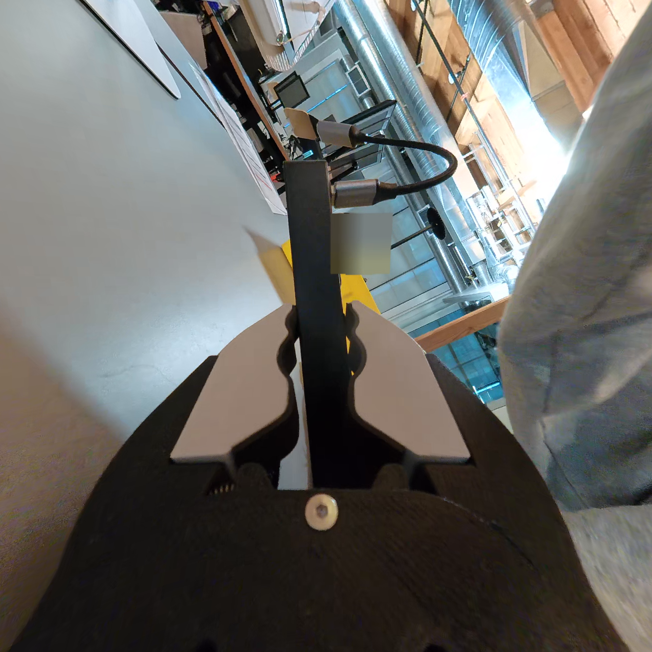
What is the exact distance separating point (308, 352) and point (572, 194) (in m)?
0.136

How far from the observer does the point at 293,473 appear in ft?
0.622

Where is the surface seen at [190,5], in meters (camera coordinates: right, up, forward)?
(-1.329, 3.150, 2.686)

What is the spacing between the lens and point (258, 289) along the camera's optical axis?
0.958ft

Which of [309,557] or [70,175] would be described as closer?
[309,557]

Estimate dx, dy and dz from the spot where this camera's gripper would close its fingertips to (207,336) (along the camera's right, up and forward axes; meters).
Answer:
(-0.073, -0.016, 0.029)

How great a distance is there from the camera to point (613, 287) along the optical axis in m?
0.113

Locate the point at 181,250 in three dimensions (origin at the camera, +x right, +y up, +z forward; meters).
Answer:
(-0.101, 0.053, 0.191)

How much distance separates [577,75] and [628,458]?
401.0 cm

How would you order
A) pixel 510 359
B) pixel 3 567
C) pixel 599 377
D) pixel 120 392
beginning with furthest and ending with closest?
pixel 510 359 → pixel 599 377 → pixel 120 392 → pixel 3 567

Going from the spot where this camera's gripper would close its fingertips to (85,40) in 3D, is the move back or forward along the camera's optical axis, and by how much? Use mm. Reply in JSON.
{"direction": "forward", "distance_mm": 58}

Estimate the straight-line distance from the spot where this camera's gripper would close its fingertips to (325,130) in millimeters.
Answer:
97

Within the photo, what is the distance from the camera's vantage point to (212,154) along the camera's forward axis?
1.207ft

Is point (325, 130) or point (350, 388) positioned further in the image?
point (325, 130)

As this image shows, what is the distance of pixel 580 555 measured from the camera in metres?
0.167

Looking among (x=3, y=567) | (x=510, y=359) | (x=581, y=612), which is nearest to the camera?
(x=581, y=612)

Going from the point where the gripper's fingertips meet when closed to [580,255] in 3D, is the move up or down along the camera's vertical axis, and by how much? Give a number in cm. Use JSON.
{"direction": "up", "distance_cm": 2.1}

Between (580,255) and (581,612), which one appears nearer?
(581,612)

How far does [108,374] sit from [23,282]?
0.132 feet

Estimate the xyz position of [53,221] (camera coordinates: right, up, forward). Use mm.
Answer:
(-113, 43, 113)

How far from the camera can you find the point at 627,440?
0.139 m

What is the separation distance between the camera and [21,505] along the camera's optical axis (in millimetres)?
70

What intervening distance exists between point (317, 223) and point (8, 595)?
0.464 ft

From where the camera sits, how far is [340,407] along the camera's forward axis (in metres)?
0.120

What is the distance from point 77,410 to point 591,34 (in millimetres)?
4125

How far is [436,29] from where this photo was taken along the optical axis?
3.808m

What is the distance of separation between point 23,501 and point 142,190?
0.593ft
